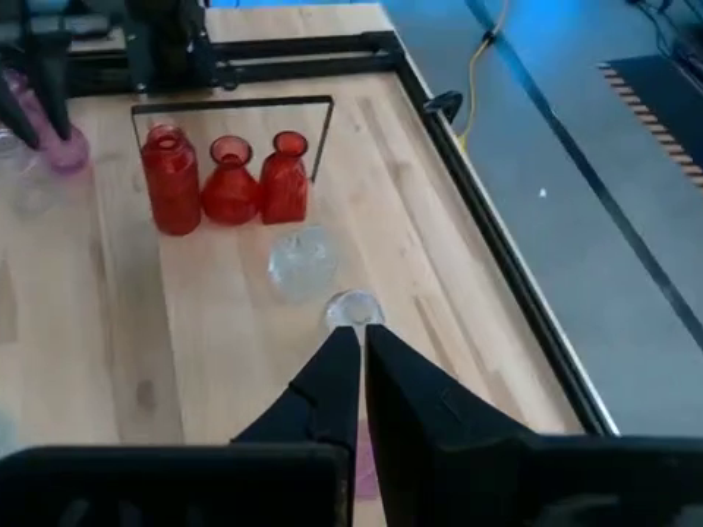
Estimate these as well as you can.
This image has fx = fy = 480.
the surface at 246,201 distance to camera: 51.7 centimetres
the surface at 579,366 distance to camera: 60.9 centimetres
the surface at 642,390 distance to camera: 165.9 centimetres
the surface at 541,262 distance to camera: 182.5 centimetres
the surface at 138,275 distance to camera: 53.9 centimetres
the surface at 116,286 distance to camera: 52.7 centimetres
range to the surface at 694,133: 242.1 centimetres
